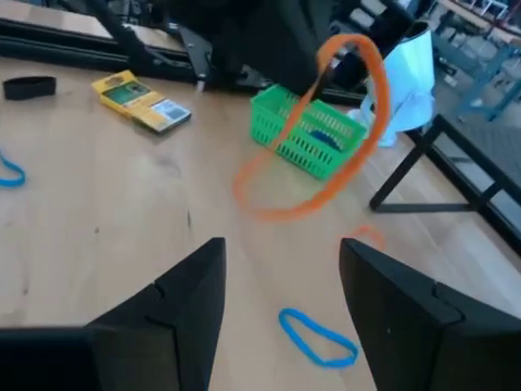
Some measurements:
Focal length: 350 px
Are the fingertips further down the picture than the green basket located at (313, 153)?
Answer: yes
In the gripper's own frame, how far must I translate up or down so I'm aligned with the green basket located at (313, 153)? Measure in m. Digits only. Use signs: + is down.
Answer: +0.059
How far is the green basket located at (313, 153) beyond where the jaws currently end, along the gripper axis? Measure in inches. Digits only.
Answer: 14.2
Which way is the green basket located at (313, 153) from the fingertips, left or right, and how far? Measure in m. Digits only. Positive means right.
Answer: +0.066
